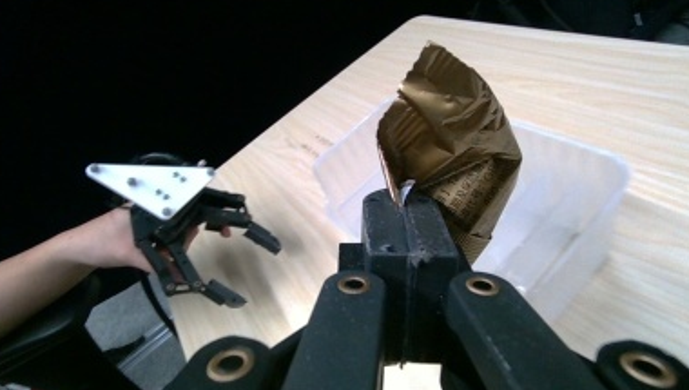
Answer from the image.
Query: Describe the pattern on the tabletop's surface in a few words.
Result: Light wood grain
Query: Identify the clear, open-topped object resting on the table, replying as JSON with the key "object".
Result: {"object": "plastic bin"}
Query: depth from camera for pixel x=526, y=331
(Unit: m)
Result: approx. 0.058 meters
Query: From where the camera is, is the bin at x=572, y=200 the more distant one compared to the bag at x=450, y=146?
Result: yes
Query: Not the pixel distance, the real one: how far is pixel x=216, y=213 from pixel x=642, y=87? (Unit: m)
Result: approx. 0.438 meters
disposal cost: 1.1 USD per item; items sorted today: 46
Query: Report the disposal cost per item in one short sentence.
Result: The disposal cost is 1.1 USD per item.
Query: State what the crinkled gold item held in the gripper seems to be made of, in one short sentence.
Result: It seems to be made of foil or foil-like plastic film.
